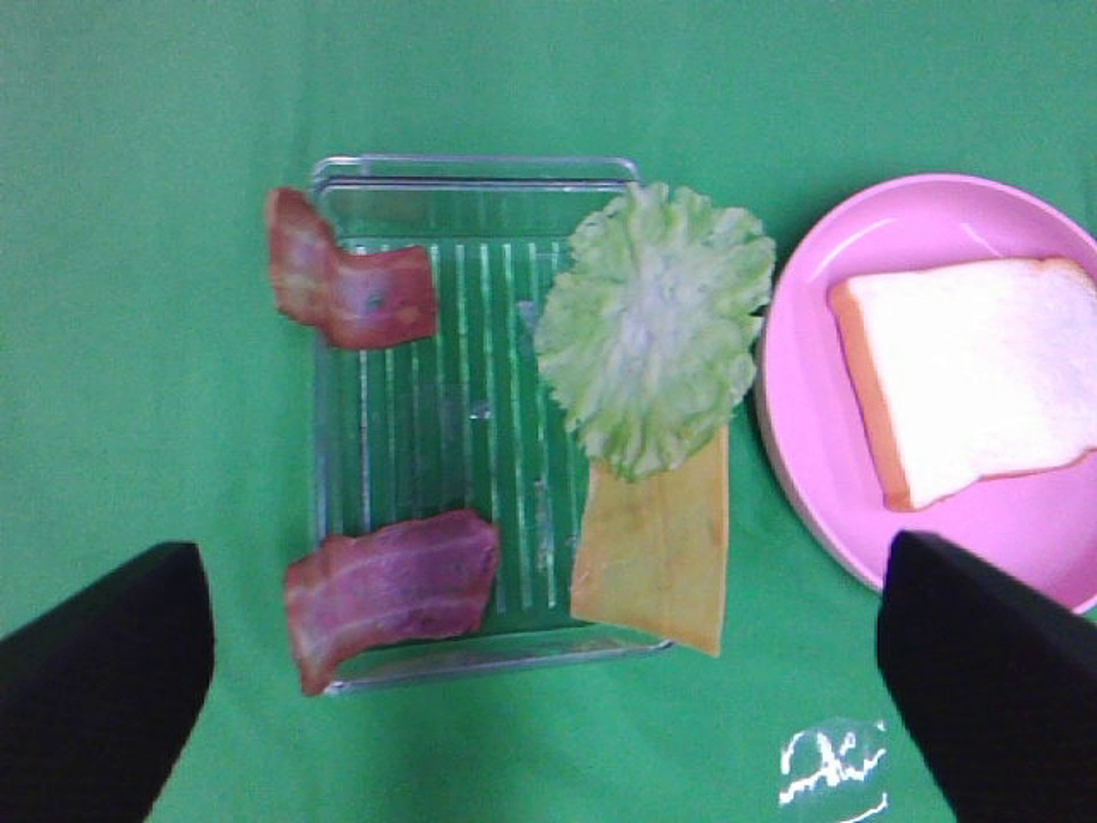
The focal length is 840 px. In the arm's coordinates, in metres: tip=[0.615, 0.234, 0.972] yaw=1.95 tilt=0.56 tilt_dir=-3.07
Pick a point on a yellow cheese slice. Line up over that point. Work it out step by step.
Yellow cheese slice: at (648, 573)
Where the gripper would land: (423, 545)
Gap right in the picture ≈ 0.084 m
Gap up in the picture ≈ -0.010 m
Picture right, in the arm's axes = (cos(yaw), sin(yaw)) = (cos(1.95), sin(1.95)) = (-0.370, 0.929)
Picture up, in the arm's axes = (-sin(yaw), cos(yaw)) = (-0.929, -0.370)
Move = gap right × picture right + gap up × picture up = 0.084 × (-0.370, 0.929) + (-0.010) × (-0.929, -0.370) = (-0.022, 0.082) m
Target = tip + move = (0.615, 0.234) + (-0.022, 0.082) = (0.593, 0.316) m
Length of the move = √((-0.022)² + 0.082²) = 0.085 m
Lined up before the move (within 0.02 m)? 0.085 ≥ 0.02, so no
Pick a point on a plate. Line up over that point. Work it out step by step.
Plate: at (1031, 523)
Where the gripper would land: (423, 545)
Gap right in the picture ≈ 0.284 m
Gap up in the picture ≈ 0.012 m
Picture right, in the arm's axes = (cos(yaw), sin(yaw)) = (cos(1.95), sin(1.95)) = (-0.370, 0.929)
Picture up, in the arm's axes = (-sin(yaw), cos(yaw)) = (-0.929, -0.370)
Move = gap right × picture right + gap up × picture up = 0.284 × (-0.370, 0.929) + 0.012 × (-0.929, -0.370) = (-0.116, 0.259) m
Target = tip + move = (0.615, 0.234) + (-0.116, 0.259) = (0.499, 0.493) m
Length of the move = √((-0.116)² + 0.259²) = 0.284 m
Lined up before the move (within 0.02 m)? 0.284 ≥ 0.02, so no
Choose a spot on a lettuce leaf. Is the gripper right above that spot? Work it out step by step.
Lettuce leaf: at (645, 333)
Where the gripper would land: (423, 545)
Gap right in the picture ≈ 0.081 m
Gap up in the picture ≈ 0.084 m
Picture right, in the arm's axes = (cos(yaw), sin(yaw)) = (cos(1.95), sin(1.95)) = (-0.370, 0.929)
Picture up, in the arm's axes = (-sin(yaw), cos(yaw)) = (-0.929, -0.370)
Move = gap right × picture right + gap up × picture up = 0.081 × (-0.370, 0.929) + 0.084 × (-0.929, -0.370) = (-0.108, 0.044) m
Target = tip + move = (0.615, 0.234) + (-0.108, 0.044) = (0.507, 0.278) m
Length of the move = √((-0.108)² + 0.044²) = 0.117 m
Lined up (within 0.02 m)? 0.117 ≥ 0.02, so no
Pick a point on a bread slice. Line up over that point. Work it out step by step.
Bread slice: at (969, 355)
Where the gripper would land: (423, 545)
Gap right in the picture ≈ 0.244 m
Gap up in the picture ≈ 0.087 m
Picture right, in the arm's axes = (cos(yaw), sin(yaw)) = (cos(1.95), sin(1.95)) = (-0.370, 0.929)
Picture up, in the arm's axes = (-sin(yaw), cos(yaw)) = (-0.929, -0.370)
Move = gap right × picture right + gap up × picture up = 0.244 × (-0.370, 0.929) + 0.087 × (-0.929, -0.370) = (-0.171, 0.194) m
Target = tip + move = (0.615, 0.234) + (-0.171, 0.194) = (0.444, 0.428) m
Length of the move = √((-0.171)² + 0.194²) = 0.259 m
Lined up before the move (within 0.02 m)? 0.259 ≥ 0.02, so no
